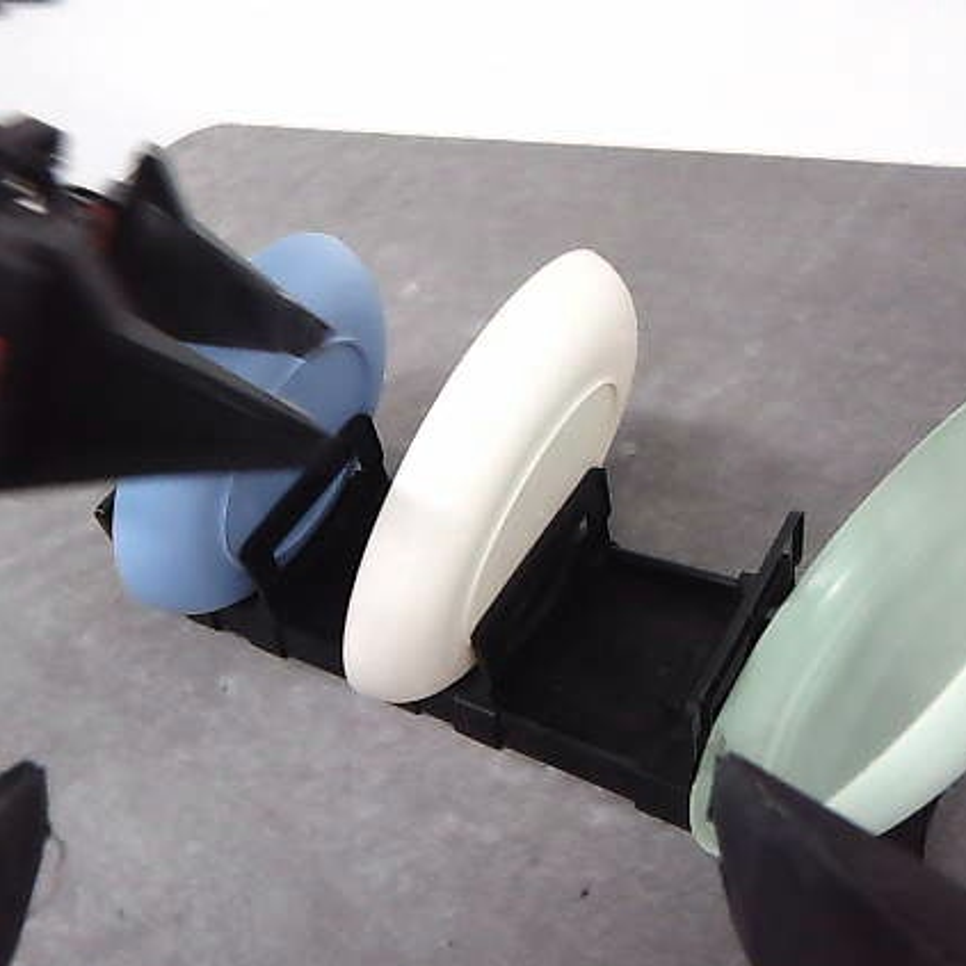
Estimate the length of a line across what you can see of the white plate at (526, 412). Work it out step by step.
Actual size ≈ 18.2 cm
Edge pixels: (355, 685), (618, 276)
Apparent size = √((618 - 355)² + (685 - 276)²) = 486 px
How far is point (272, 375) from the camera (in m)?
0.435
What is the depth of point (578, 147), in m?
0.804
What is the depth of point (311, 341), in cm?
39.4
